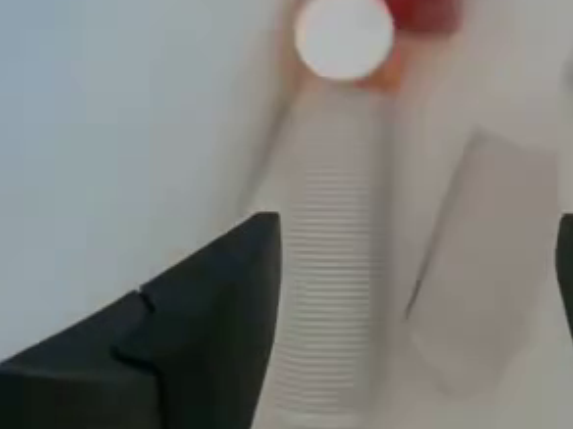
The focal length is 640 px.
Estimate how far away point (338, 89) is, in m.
0.32
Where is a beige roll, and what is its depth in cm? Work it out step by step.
Position in the image: (485, 259)
Edges: (445, 392), (523, 149)
Size in the image = sqrt((523 - 445)**2 + (392 - 149)**2) = 255 px
True size ~ 12.9 cm
Depth = focal length * true size / size in the image = 640 * 12.9 / 255 = 32.4 cm
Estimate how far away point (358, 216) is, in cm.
31.1
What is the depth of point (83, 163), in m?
0.39
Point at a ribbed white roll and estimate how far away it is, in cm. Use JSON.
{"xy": [334, 249], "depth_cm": 31.0}
